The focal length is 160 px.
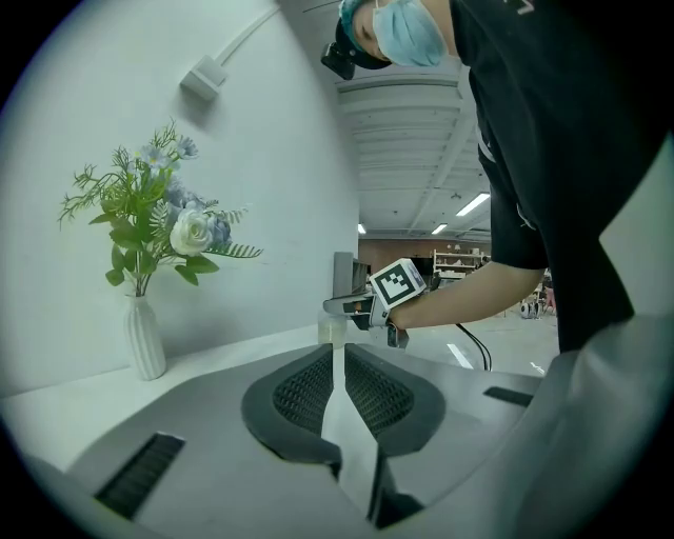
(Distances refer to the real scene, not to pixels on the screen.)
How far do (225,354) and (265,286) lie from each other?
10.23 inches

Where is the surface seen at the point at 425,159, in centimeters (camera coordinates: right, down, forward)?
(129.8, -160.5, 191.3)

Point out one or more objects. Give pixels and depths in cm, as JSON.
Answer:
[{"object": "pale bottle", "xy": [332, 330], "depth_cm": 33.4}]

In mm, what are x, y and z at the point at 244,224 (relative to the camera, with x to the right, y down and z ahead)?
(-276, -127, 422)

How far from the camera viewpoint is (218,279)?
34.1 cm

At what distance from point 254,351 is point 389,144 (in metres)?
2.477

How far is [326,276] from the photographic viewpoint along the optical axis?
1.028m

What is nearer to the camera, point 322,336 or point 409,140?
point 322,336

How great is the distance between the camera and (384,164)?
2.143 meters

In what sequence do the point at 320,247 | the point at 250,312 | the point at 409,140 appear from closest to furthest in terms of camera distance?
the point at 250,312, the point at 320,247, the point at 409,140

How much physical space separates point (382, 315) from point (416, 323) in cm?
6.1

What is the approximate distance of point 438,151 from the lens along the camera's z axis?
5.585ft

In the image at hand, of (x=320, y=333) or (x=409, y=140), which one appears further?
(x=409, y=140)

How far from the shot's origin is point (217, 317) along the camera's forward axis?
32.9cm

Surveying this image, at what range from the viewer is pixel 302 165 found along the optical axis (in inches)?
27.59

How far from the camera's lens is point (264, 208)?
1.633 feet

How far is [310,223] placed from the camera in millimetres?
808

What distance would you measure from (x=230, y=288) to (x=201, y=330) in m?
0.128
